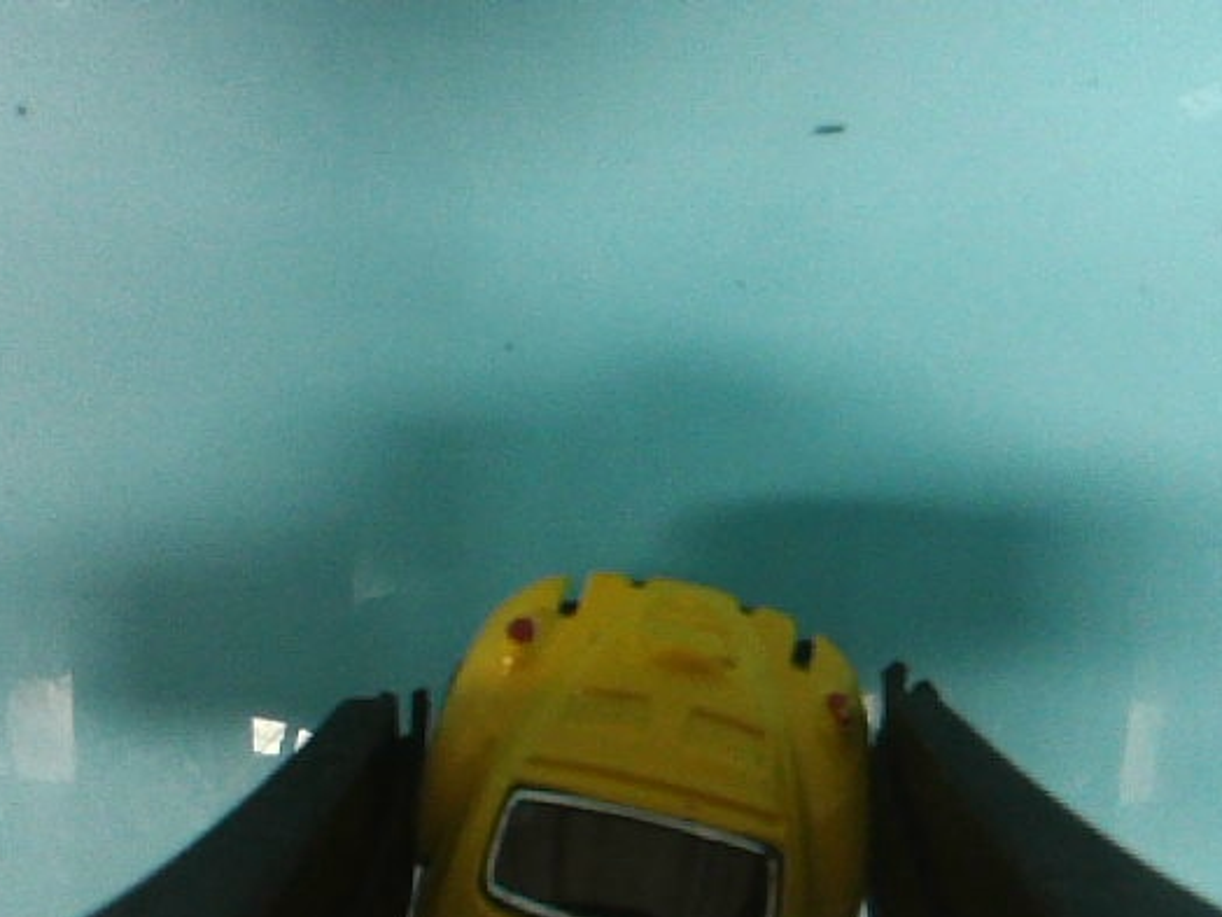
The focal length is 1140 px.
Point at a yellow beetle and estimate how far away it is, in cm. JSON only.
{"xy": [647, 787], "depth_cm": 9.9}
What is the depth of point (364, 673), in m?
0.151
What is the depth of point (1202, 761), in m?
0.159
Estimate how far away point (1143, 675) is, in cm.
15.8
